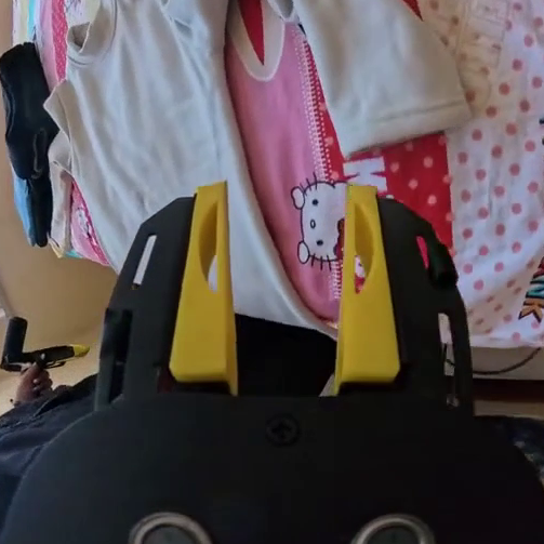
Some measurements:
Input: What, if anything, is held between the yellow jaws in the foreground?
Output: The jaws are open and do not appear to be holding anything.
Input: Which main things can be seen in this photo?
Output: A pale garment, patterned bedding, folded dark fabric, a gripper, and a hand with another gripper
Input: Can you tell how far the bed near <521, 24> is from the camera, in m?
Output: 0.099
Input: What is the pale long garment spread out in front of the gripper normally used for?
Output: It is normally worn on the body as clothing.
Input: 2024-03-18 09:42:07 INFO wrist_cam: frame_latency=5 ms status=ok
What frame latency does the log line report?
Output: 5 ms
